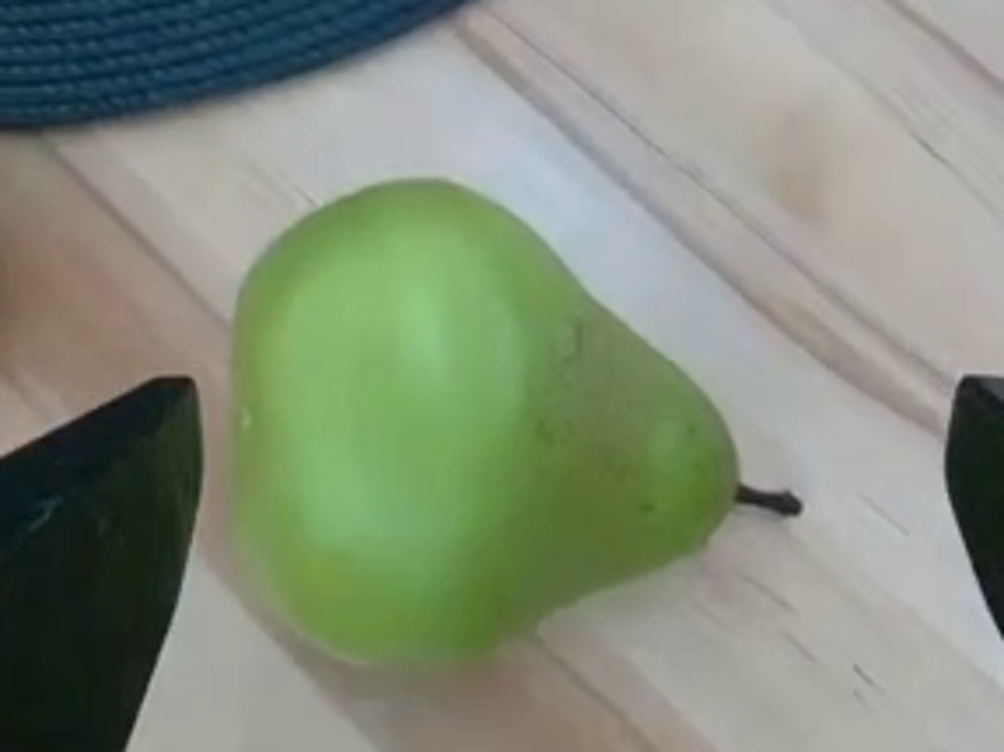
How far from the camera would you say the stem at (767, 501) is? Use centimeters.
21.0 cm

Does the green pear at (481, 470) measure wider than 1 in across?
Yep

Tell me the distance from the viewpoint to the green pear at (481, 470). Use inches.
6.1 in

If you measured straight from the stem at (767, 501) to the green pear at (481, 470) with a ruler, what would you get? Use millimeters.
77 mm

